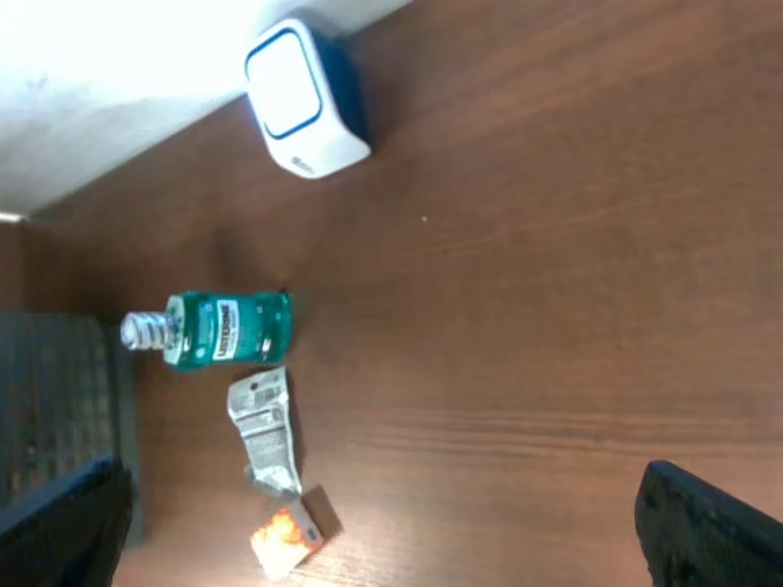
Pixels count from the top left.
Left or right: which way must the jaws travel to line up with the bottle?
left
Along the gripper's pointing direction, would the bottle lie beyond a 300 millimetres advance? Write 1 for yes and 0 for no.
1
